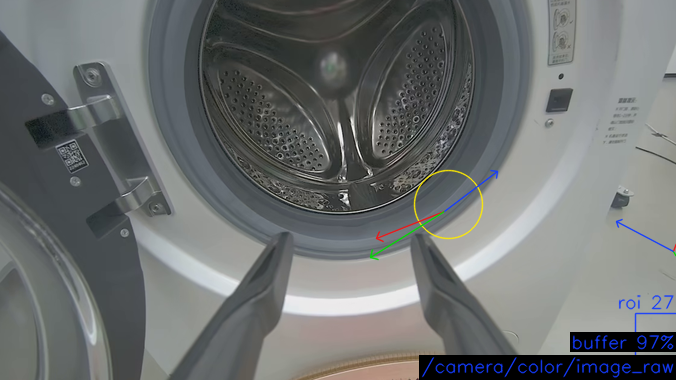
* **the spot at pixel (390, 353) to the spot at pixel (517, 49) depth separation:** 0.148 meters
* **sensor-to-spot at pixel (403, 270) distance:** 0.307 meters
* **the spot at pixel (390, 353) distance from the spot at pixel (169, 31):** 0.416 meters
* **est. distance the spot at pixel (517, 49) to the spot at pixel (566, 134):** 0.091 meters
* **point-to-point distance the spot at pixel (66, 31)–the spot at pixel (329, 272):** 0.280 meters
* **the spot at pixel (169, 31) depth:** 0.219 meters
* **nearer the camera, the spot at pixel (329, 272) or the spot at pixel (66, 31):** the spot at pixel (66, 31)
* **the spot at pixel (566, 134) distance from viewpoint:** 0.255 meters
